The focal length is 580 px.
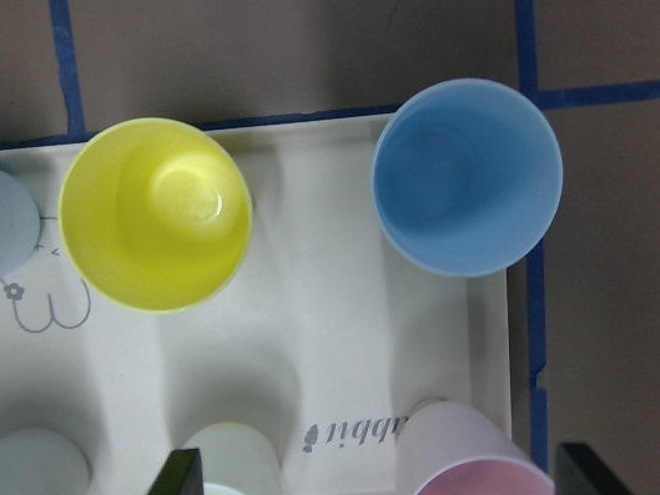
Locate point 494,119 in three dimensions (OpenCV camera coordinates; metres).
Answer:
(0.072, -0.056, 0.253)

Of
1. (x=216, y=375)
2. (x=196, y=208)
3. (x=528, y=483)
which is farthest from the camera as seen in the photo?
(x=216, y=375)

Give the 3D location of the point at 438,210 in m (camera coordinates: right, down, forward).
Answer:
(0.058, -0.020, 0.309)

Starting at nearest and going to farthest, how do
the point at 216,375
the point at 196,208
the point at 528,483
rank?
the point at 528,483 < the point at 196,208 < the point at 216,375

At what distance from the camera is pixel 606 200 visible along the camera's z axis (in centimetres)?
31.8

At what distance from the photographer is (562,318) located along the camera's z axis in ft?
1.074

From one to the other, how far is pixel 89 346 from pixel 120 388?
2.9 centimetres

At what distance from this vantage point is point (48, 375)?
1.050 feet

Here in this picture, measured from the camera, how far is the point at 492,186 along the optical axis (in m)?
0.284

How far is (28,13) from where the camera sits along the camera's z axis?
296 mm

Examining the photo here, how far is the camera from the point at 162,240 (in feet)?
0.965

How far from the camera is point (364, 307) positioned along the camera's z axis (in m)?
0.320

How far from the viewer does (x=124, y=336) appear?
1.043 feet

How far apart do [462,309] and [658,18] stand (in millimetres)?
185

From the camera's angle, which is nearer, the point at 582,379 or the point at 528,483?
the point at 528,483

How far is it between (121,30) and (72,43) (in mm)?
26

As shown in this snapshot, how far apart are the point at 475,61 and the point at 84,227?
0.210 meters

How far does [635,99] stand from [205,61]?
229 mm

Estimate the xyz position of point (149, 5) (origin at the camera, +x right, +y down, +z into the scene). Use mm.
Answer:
(-93, -124, 297)

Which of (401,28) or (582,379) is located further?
(582,379)

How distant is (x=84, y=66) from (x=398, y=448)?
259mm

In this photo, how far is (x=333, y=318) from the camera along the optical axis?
1.049 ft
